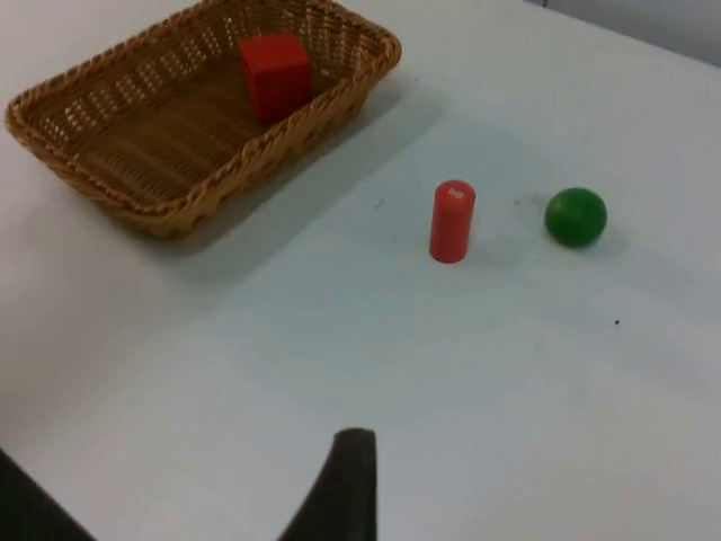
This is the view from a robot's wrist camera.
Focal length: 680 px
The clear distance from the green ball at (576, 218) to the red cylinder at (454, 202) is 6.2 cm.
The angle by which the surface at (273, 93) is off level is 87 deg.
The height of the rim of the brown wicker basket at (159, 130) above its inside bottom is 5.2 cm.
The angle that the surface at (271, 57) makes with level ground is 1 deg.
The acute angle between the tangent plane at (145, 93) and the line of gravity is 17 deg.
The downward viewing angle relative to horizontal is 49 deg.
